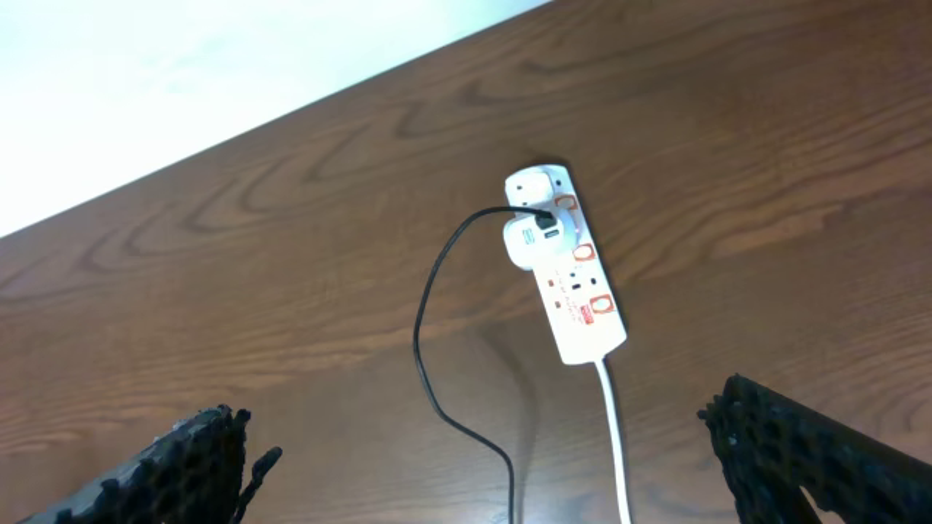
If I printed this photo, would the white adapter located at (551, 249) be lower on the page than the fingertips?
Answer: Nope.
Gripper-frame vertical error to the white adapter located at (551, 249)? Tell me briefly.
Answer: Move the gripper 10.8 centimetres down.
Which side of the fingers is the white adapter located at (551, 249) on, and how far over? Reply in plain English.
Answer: Roughly 8.3 centimetres to the right for the white adapter located at (551, 249).
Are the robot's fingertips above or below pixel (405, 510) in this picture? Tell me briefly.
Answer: In the picture, the robot's fingertips are above pixel (405, 510).
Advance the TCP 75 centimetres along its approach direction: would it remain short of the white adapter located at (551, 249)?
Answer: nope
